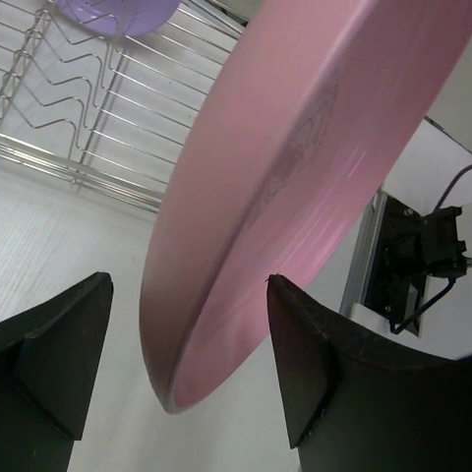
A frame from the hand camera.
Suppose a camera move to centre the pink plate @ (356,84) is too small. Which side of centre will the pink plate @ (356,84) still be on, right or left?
Right.
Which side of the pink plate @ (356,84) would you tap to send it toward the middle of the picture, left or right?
Right.
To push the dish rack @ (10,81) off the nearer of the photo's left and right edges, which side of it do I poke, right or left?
Right.
